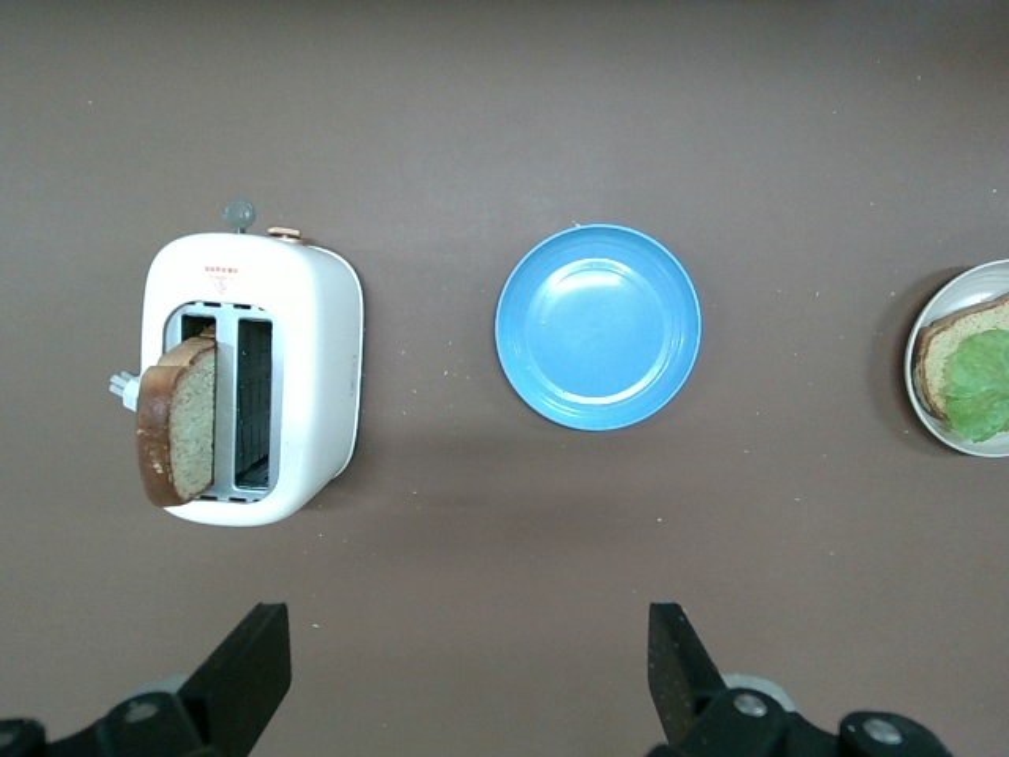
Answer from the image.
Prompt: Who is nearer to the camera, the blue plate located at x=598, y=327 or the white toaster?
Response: The white toaster.

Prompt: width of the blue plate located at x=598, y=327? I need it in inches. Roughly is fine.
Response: 8 in.

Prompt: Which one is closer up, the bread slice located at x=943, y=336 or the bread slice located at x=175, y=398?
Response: The bread slice located at x=175, y=398.

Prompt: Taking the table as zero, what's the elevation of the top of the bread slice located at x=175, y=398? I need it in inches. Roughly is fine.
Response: 9 in.

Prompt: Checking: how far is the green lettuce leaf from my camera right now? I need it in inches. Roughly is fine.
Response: 23 in.

